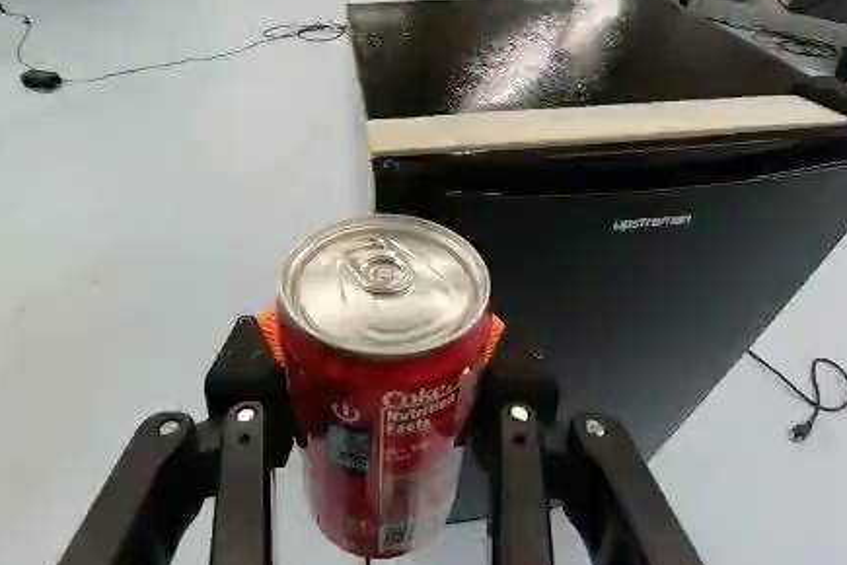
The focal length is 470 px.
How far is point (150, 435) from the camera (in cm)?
11.9
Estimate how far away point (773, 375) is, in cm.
113.0
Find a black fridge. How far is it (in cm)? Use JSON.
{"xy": [651, 182], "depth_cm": 38.3}
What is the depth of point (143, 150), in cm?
179.8
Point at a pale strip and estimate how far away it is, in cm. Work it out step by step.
Location: (750, 113)
Endpoints: (368, 138), (833, 111)
Apparent size = √((833 − 368)² + (138 − 111)²) = 466 px
Physical size ≈ 42.5 cm
Distance from the camera = focal length × physical size / apparent size = 470 × 42.5 / 466 = 42.9 cm
